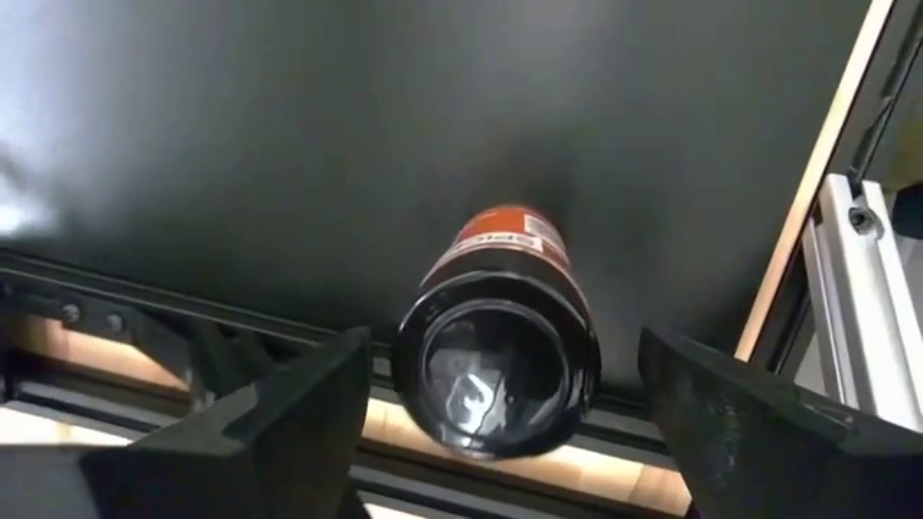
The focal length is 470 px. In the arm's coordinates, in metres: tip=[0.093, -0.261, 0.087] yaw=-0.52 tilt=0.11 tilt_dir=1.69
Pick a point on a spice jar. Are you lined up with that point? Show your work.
Spice jar: pixel (502, 254)
Where the gripper would land: (508, 345)
Gap right in the image ~ -0.001 m
Gap up in the image ~ 0.022 m
Image right, in the arm's axes = (cos(yaw), sin(yaw)) = (cos(-0.52), sin(-0.52)) = (0.868, -0.497)
Image up, in the arm's axes = (-sin(yaw), cos(yaw)) = (0.497, 0.868)
Move = gap right * image right + gap up * image up = -0.001 * (0.868, -0.497) + 0.022 * (0.497, 0.868) = (0.010, 0.020) m
New position = tip + move = (0.093, -0.261) + (0.010, 0.020) = (0.103, -0.241) m
Distance to move = sqrt(0.010**2 + 0.020**2) = 0.022 m
Lined up (within 0.02 m)? 0.022 >= 0.02, so no
